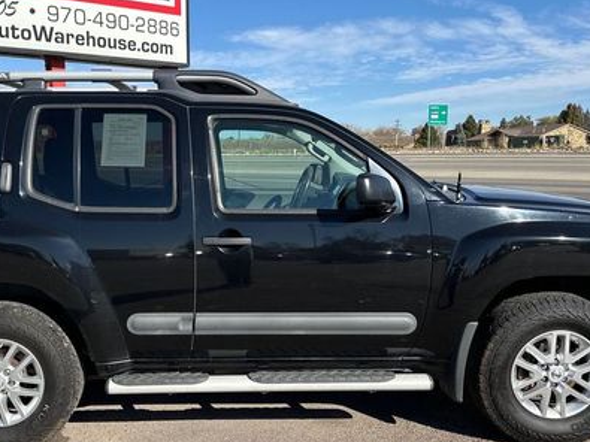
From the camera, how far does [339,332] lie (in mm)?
3585

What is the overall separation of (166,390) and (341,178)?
1.53m

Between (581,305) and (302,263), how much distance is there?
5.13 feet

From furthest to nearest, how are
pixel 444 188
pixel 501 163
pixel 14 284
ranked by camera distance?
pixel 501 163 → pixel 444 188 → pixel 14 284

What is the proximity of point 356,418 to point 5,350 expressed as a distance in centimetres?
211

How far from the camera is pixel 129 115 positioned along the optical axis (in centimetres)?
353

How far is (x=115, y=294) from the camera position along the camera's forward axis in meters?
3.38

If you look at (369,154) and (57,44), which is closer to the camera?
(369,154)

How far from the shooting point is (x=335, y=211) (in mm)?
3574

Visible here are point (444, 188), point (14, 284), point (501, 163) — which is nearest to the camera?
point (14, 284)

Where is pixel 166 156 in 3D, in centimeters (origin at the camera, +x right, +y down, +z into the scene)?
(-71, -36, 350)

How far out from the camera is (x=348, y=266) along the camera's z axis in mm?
3532

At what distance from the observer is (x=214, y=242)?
3.42 m

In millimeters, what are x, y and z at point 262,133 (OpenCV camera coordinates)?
(-193, -502, 3728)

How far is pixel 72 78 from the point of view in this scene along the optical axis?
3.56 meters

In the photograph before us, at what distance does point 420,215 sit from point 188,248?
4.14ft

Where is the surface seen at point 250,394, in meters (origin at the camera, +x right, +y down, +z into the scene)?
(-0.30, 1.16, 4.27)

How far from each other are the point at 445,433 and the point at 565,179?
23676mm

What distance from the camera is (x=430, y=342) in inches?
145

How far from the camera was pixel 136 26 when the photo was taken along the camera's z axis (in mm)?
8942

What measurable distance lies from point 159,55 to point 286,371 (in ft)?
22.1

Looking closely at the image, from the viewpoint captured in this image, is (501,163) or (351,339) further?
(501,163)

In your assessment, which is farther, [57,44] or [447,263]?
[57,44]
